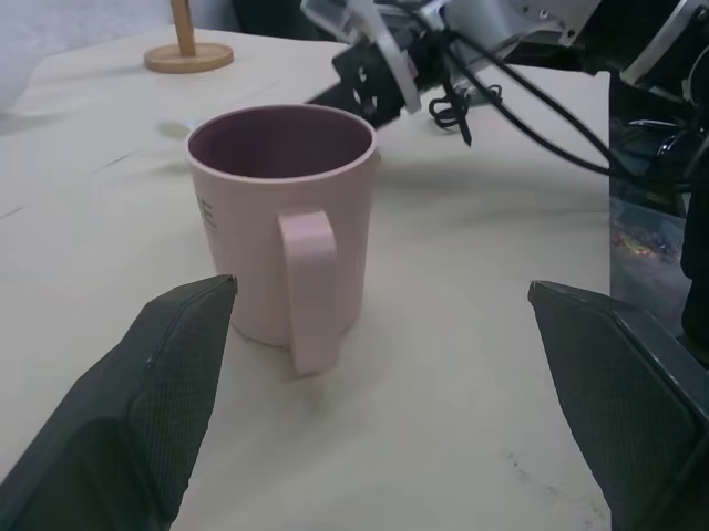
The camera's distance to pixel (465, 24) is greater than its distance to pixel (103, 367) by 21.0 centimetres.
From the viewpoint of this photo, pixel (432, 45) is 27.8 centimetres away.
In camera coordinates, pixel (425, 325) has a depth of 23.0 centimetres.
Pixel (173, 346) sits 6.7 centimetres from the camera.
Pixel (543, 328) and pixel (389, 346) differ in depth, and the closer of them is pixel (543, 328).
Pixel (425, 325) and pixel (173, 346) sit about 17.6 centimetres from each other.
